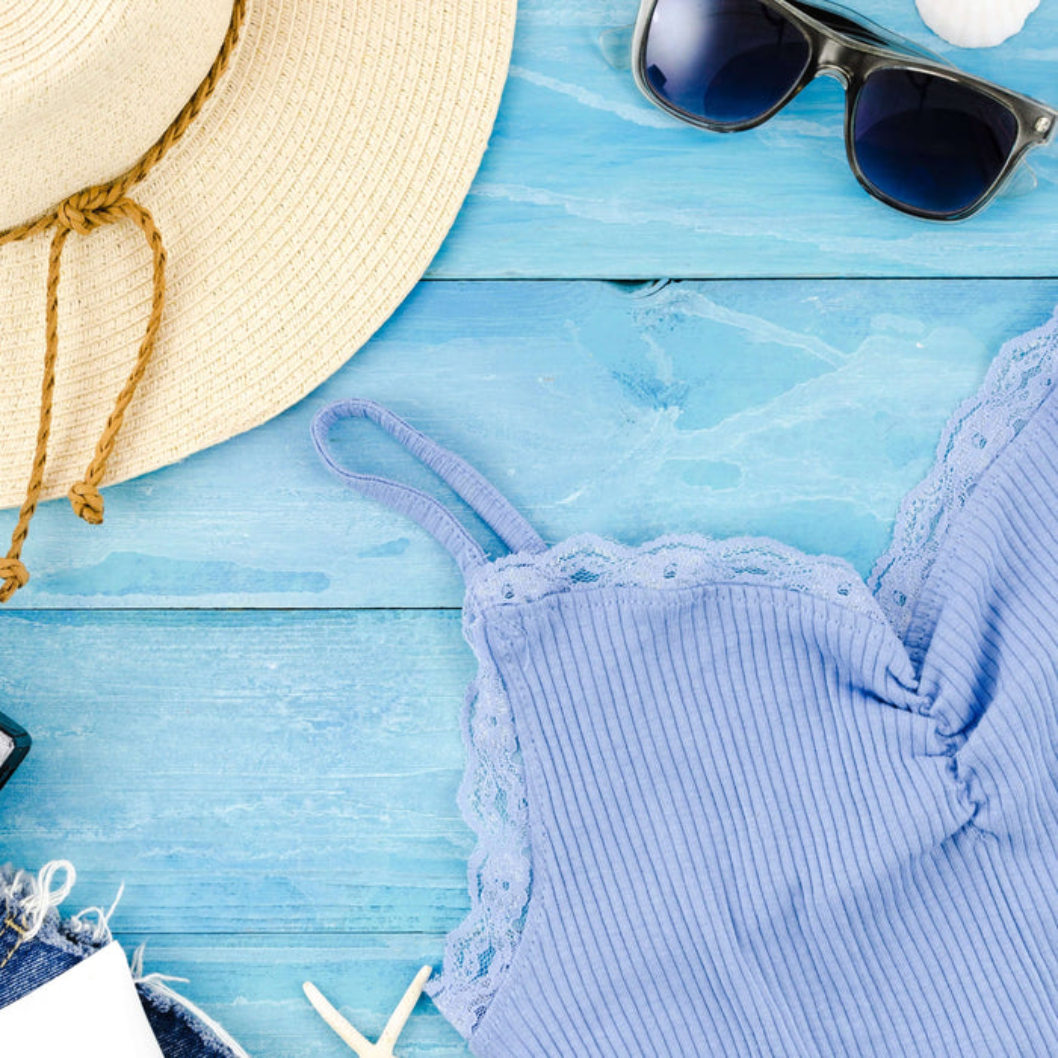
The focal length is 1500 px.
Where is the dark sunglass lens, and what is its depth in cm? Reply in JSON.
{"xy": [930, 139], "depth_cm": 47.7}
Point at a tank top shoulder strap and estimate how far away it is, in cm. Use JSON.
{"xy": [416, 496], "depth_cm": 49.3}
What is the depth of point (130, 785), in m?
0.51
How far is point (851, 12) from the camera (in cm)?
48.6
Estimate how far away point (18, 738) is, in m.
0.50
